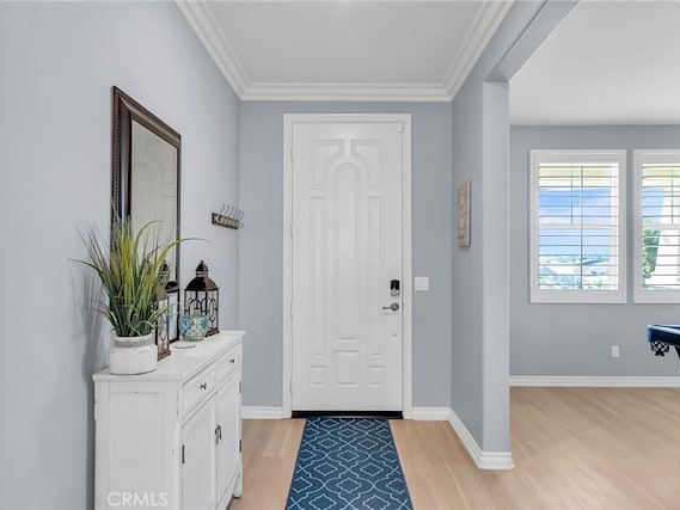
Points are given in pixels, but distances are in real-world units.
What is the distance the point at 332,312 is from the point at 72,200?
8.15 feet

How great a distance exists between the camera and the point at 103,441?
1463 mm

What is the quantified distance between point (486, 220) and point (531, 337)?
7.94ft

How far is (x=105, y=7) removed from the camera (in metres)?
1.61

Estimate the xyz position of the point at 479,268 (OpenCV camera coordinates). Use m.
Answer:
(0.92, 0.09, 2.90)

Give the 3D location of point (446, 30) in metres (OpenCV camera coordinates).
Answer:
(0.66, -1.39, 2.76)

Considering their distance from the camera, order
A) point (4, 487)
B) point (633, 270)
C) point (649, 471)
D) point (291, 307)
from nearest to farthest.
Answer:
point (4, 487), point (649, 471), point (291, 307), point (633, 270)

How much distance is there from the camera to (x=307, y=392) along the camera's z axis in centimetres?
369

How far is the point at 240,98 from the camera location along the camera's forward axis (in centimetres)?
368

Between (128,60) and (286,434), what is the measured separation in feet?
8.62

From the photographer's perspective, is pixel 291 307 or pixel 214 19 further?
pixel 291 307

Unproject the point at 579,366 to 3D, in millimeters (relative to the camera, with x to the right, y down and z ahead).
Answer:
(2524, 1173, 4656)

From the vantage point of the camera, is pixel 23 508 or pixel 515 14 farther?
pixel 515 14

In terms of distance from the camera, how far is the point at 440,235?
12.1 feet

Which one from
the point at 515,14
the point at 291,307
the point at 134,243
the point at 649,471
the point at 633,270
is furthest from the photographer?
the point at 633,270

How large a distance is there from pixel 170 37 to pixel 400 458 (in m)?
2.77

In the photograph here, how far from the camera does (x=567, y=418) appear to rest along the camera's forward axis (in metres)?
3.65

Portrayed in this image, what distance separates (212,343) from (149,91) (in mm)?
1176

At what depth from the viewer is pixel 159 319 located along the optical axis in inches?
72.5

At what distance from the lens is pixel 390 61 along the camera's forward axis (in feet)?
10.4

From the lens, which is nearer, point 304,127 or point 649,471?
point 649,471

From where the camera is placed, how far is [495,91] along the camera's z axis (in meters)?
2.82

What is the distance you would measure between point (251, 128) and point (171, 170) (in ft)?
5.39
